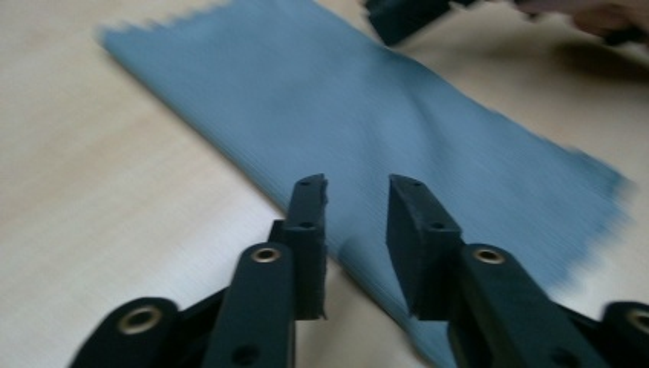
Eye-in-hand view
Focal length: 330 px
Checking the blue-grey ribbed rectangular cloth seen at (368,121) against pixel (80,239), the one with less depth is pixel (80,239).
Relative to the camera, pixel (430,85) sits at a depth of 19 cm.
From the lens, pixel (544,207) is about 15 cm away.
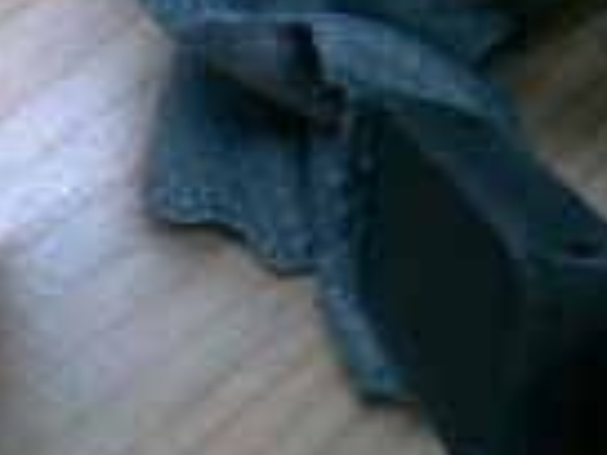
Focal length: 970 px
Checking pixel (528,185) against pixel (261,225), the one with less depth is pixel (528,185).
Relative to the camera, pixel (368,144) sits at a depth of 10 cm.
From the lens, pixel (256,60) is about 9 cm away.
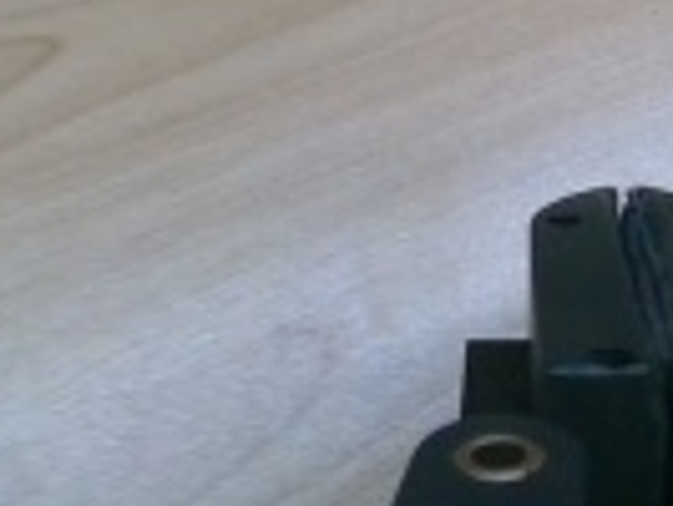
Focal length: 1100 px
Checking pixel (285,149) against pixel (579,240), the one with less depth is pixel (579,240).
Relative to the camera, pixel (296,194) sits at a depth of 17 cm.
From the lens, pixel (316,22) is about 18 cm away.
